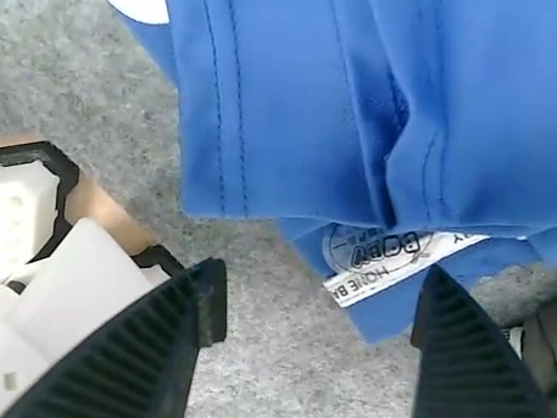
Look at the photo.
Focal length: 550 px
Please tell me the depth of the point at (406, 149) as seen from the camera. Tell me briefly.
Maybe 13 centimeters.

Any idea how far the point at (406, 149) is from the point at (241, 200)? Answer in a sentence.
It comes to 5 centimeters.

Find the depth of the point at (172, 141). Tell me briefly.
Roughly 17 centimeters from the viewpoint.

